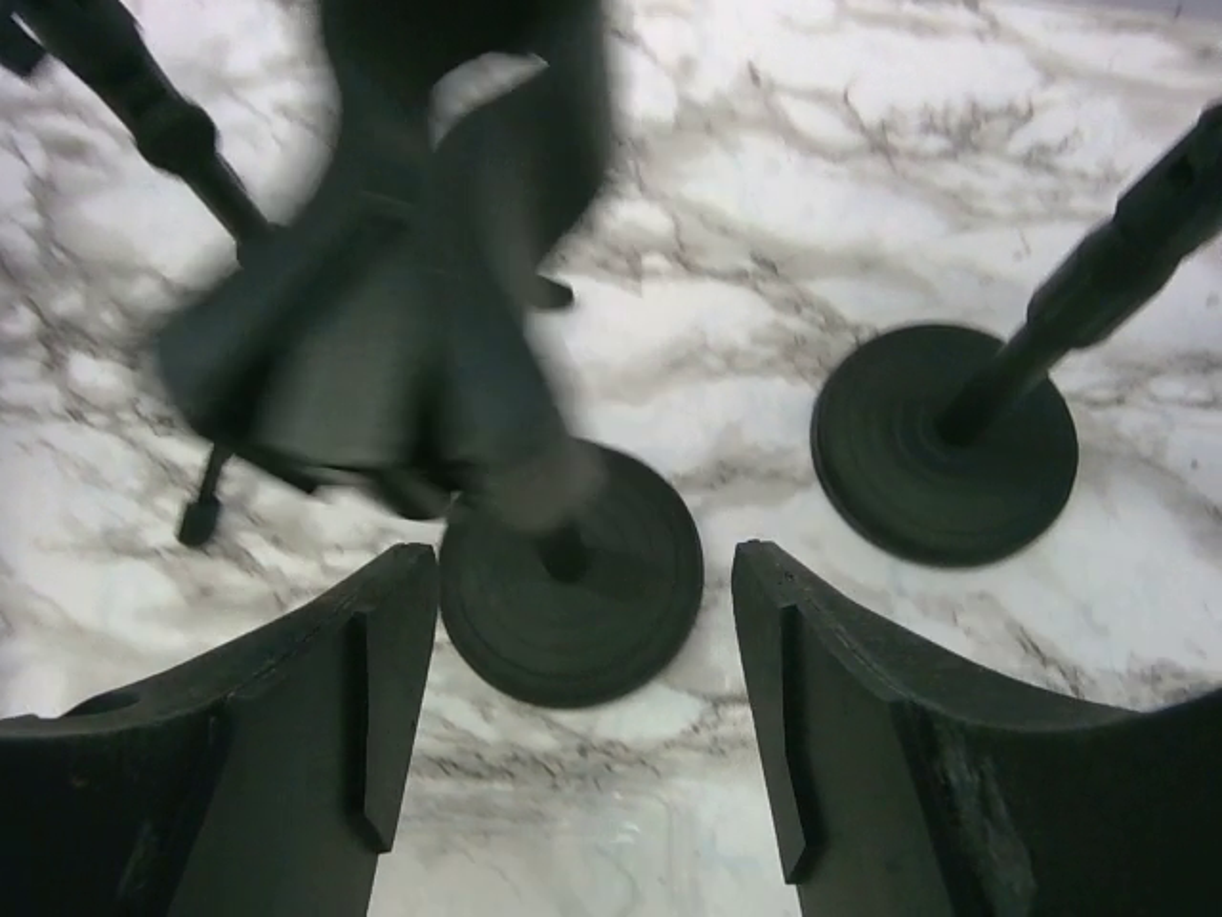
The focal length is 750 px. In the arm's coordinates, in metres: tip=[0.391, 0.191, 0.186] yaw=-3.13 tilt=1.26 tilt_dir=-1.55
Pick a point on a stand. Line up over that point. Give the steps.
Stand: at (569, 616)
Spot straight below the gripper: (585, 561)
Error right in the picture ≈ -0.018 m
Error up in the picture ≈ 0.017 m (as if seen from straight overhead; perspective puts the point's pixel below the landing spot)
Picture right, in the arm's axes = (cos(yaw), sin(yaw)) = (cos(-3.13), sin(-3.13)) = (-1.000, -0.012)
Picture up, in the arm's axes = (-sin(yaw), cos(yaw)) = (0.012, -1.000)
Move = error right · picture right + error up · picture up = -0.018 · (-1.000, -0.012) + 0.017 · (0.012, -1.000) = (0.018, -0.017) m
New position = tip + move = (0.391, 0.191) + (0.018, -0.017) = (0.409, 0.174) m
Distance to move = √(0.018² + (-0.017)²) = 0.025 m
Lined up before moving (within 0.02 m)? 0.025 ≥ 0.02, so no
